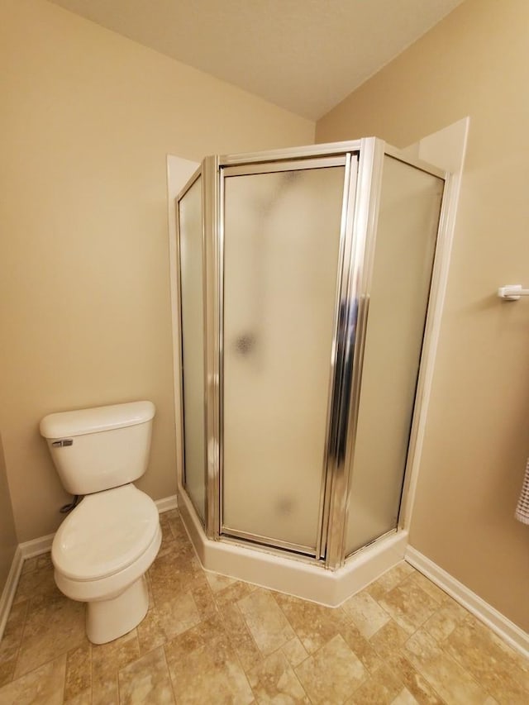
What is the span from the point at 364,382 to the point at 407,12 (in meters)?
1.52

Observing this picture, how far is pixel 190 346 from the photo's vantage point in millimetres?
1548

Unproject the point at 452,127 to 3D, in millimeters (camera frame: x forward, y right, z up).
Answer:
(1175, 790, 944)

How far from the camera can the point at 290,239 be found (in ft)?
3.69

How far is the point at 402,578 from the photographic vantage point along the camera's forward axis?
1410mm

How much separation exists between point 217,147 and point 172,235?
0.57 metres

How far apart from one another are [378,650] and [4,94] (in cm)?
268

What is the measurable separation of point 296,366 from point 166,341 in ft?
2.74

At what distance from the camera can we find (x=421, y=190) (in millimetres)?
1165

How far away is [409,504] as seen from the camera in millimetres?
1478

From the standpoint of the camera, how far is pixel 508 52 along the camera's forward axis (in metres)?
1.01

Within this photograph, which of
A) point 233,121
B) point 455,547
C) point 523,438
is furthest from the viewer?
point 233,121

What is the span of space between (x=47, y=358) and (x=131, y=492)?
77 cm

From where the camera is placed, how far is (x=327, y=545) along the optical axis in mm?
1256

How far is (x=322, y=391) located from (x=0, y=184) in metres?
1.60

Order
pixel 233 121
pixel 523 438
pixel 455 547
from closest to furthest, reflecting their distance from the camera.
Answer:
pixel 523 438 → pixel 455 547 → pixel 233 121

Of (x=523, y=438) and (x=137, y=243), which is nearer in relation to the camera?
(x=523, y=438)

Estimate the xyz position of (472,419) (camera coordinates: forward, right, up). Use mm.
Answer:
(1229, 914, -294)

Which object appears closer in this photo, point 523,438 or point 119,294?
point 523,438

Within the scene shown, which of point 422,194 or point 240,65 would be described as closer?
point 422,194

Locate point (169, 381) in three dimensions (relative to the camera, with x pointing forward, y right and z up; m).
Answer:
(1.68, -0.57, -0.17)

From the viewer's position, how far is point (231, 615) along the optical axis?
1.21 meters

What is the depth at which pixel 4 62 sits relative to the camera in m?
1.11
